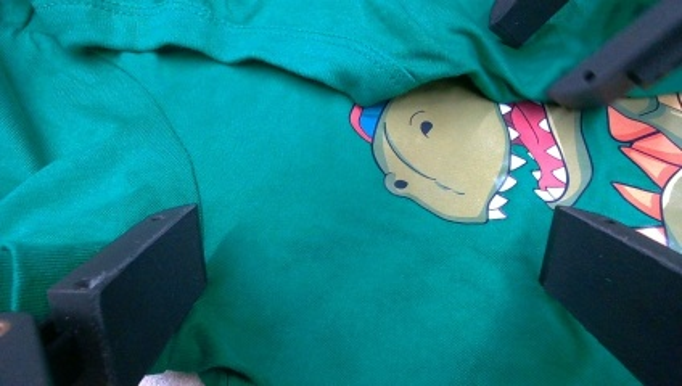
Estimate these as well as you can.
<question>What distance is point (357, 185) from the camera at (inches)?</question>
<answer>3.8 inches</answer>
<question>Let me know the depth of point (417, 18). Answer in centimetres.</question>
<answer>11.5 centimetres</answer>
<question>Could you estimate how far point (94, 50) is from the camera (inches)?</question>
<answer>4.7 inches</answer>
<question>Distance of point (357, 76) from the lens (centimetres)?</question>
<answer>11.2 centimetres</answer>
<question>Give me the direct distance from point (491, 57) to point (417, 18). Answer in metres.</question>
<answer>0.027 metres</answer>
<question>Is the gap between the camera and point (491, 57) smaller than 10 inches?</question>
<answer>yes</answer>
